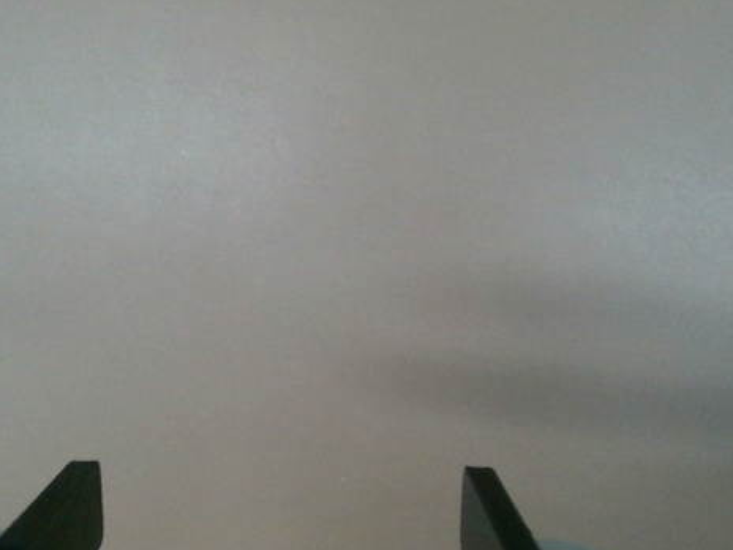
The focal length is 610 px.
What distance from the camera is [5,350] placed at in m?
0.572

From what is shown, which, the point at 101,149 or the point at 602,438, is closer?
the point at 101,149

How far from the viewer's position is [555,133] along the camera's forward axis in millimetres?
572

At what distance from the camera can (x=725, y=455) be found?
605 millimetres

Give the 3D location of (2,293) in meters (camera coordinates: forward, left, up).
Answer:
(0.566, 0.353, -0.018)

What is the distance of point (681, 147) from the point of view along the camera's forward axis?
577 millimetres

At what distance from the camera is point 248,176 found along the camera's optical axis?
0.565 m

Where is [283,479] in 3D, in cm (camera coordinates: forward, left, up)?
(59.3, 8.1, -19.9)

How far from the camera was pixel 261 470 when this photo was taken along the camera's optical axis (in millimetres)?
591

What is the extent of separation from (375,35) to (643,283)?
338 mm

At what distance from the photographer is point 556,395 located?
1.950 ft

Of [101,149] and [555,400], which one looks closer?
[101,149]

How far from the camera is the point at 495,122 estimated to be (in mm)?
569

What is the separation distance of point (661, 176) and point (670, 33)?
0.417 ft

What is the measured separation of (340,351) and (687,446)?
34.2cm

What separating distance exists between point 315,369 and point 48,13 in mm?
417

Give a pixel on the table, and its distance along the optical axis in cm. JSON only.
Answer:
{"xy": [281, 516], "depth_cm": 59.6}
